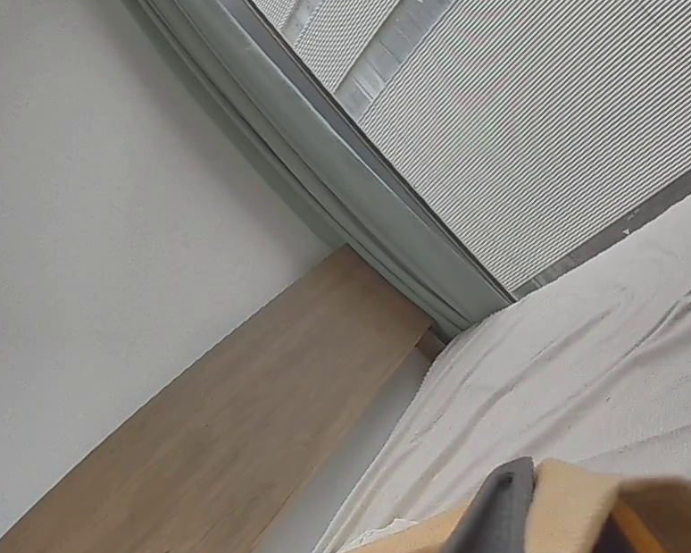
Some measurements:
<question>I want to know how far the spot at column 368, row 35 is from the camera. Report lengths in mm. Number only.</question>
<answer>1312</answer>
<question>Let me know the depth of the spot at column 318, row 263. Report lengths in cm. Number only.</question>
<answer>159.9</answer>
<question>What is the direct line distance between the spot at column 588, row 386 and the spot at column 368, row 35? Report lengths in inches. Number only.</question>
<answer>46.2</answer>
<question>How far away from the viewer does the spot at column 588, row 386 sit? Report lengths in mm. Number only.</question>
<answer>604</answer>
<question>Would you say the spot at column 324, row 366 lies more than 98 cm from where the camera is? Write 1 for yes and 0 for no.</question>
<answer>1</answer>
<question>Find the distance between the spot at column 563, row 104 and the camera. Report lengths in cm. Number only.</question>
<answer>102.3</answer>
